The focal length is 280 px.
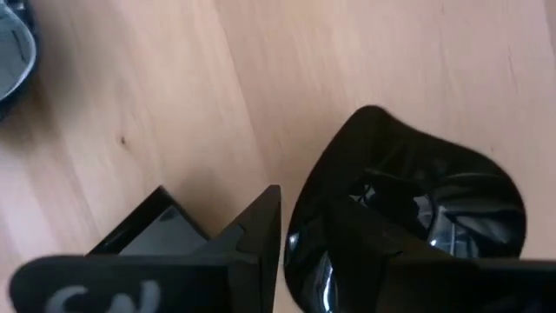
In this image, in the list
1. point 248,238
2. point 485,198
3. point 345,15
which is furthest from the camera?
point 345,15

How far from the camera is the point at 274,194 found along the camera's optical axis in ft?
0.312

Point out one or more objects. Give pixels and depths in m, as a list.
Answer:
- glossy black wavy-rimmed plate (408, 216): 0.102 m

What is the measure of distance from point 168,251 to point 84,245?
4.8 cm

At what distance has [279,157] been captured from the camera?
0.137 m

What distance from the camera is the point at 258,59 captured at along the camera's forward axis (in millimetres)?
133

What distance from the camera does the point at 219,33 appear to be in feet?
0.436

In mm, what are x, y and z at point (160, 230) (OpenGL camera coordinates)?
(-57, -37, -137)

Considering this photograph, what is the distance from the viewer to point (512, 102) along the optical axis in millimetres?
129

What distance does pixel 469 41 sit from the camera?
12.7 centimetres

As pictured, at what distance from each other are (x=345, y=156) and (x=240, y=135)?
53 mm

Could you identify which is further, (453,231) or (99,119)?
(99,119)

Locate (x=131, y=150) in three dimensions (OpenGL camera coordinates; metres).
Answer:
(-0.073, 0.002, -0.141)

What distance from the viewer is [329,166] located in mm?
110

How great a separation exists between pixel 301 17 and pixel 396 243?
107mm

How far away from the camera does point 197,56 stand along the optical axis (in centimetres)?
13.5
